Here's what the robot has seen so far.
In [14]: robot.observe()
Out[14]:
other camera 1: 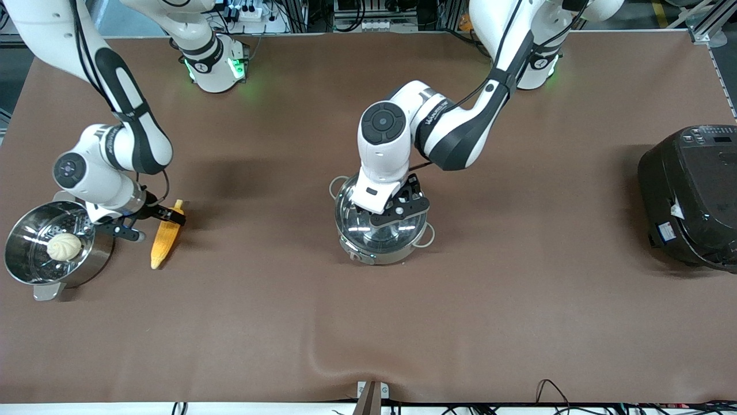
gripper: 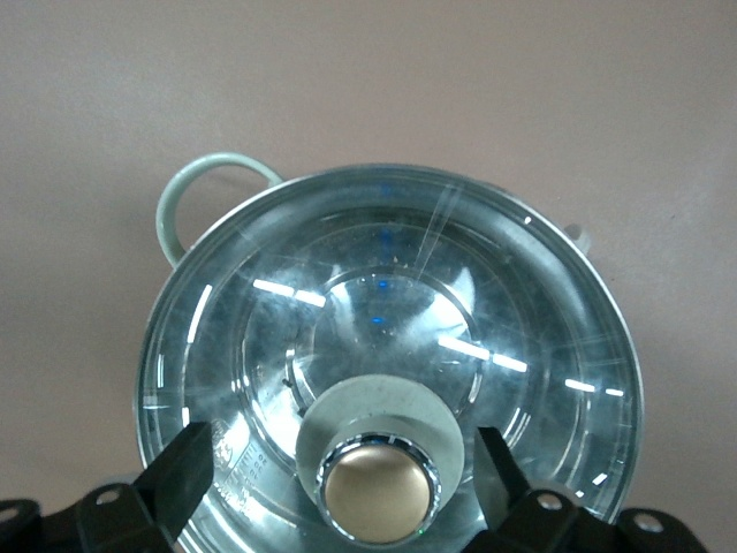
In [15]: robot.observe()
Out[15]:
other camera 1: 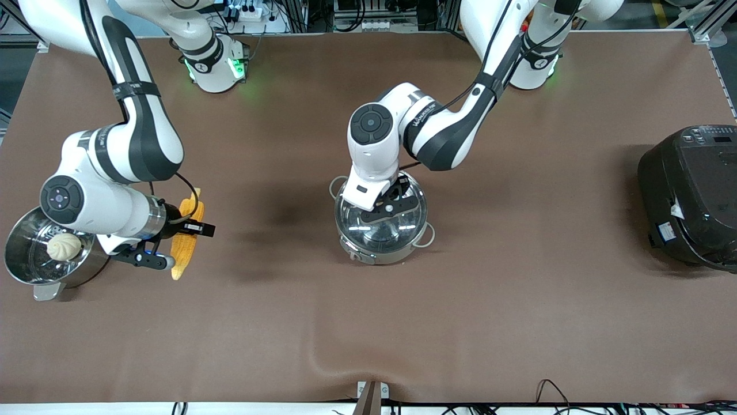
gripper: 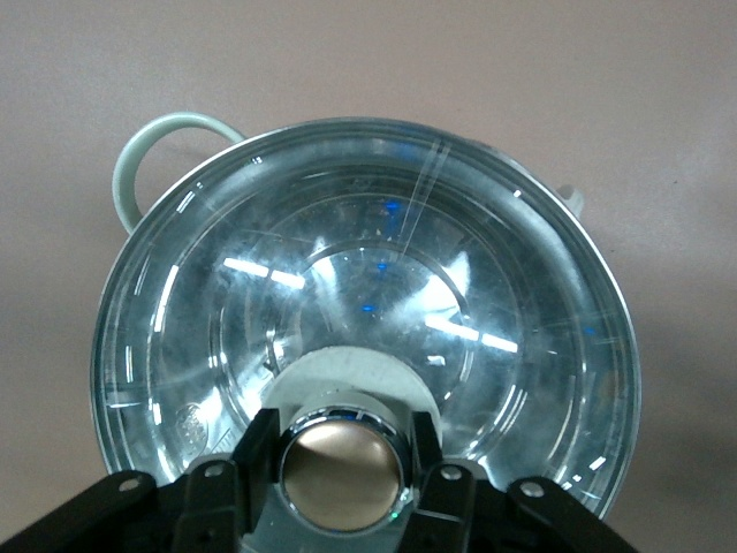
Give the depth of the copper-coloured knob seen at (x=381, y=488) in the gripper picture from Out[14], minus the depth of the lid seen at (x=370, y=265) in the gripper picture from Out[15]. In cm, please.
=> -6.1 centimeters
